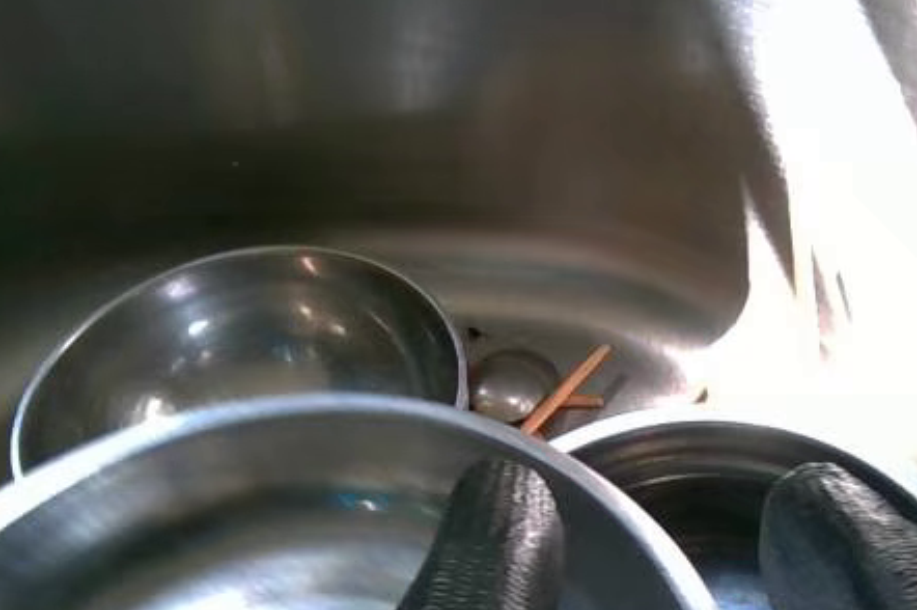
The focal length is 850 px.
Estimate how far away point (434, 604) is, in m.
0.069
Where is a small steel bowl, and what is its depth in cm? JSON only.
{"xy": [258, 322], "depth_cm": 33.6}
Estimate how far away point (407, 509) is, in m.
0.212
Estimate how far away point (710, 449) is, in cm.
27.3
